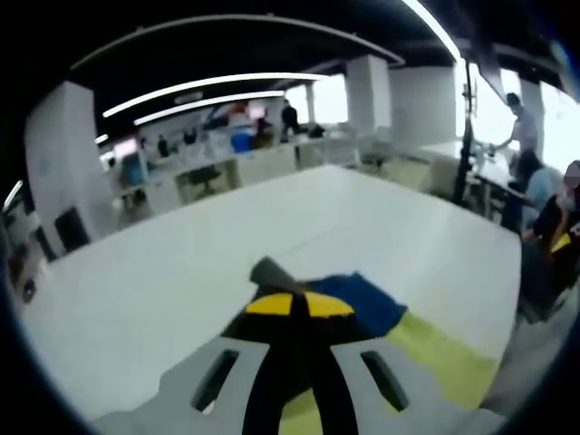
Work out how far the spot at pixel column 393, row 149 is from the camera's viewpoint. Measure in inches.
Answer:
It's 124.5 in away.
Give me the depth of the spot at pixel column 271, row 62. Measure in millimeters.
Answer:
It's about 3900 mm away.
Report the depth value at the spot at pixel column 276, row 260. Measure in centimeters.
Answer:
It's 46.8 cm away.
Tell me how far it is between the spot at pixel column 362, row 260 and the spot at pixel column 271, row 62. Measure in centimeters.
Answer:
I get 534.9 cm.
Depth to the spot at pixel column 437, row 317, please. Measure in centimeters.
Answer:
That's 24.8 cm.
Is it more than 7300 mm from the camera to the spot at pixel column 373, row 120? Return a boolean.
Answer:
False
